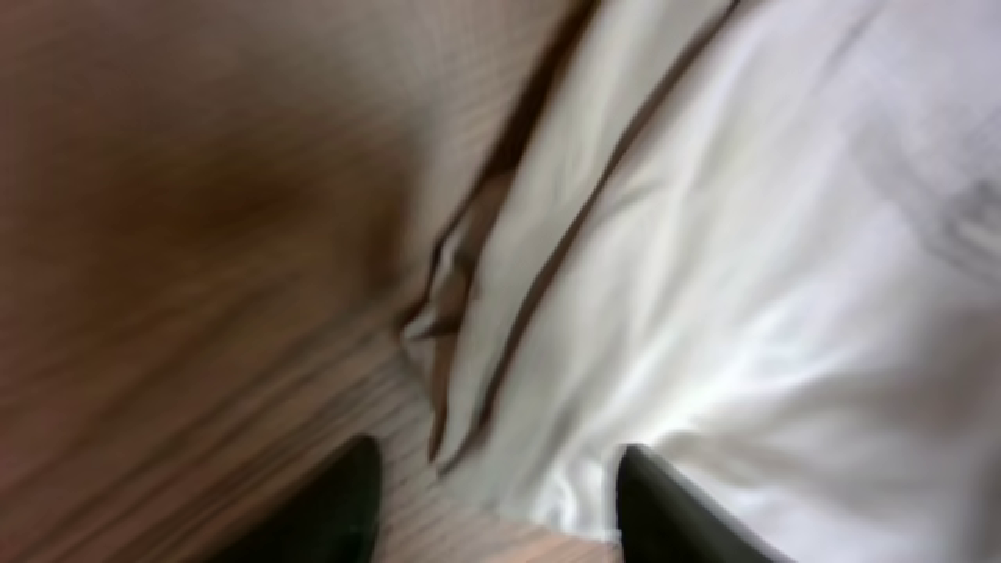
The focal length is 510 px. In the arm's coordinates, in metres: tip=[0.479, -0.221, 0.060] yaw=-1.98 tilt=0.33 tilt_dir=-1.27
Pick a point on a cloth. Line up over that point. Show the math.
Cloth: pixel (731, 297)
Spot straight below the gripper: (447, 343)
Error right in the image ≈ 0.098 m
Error up in the image ≈ 0.009 m
Image right, in the arm's axes = (cos(yaw), sin(yaw)) = (cos(-1.98), sin(-1.98)) = (-0.398, -0.917)
Image up, in the arm's axes = (-sin(yaw), cos(yaw)) = (0.917, -0.398)
Move = error right · image right + error up · image up = 0.098 · (-0.398, -0.917) + 0.009 · (0.917, -0.398) = (-0.031, -0.093) m
New position = tip + move = (0.479, -0.221) + (-0.031, -0.093) = (0.448, -0.314) m
Distance to move = √((-0.031)² + (-0.093)²) = 0.098 m
Lined up to begin with (within 0.02 m)? 0.098 ≥ 0.02, so no
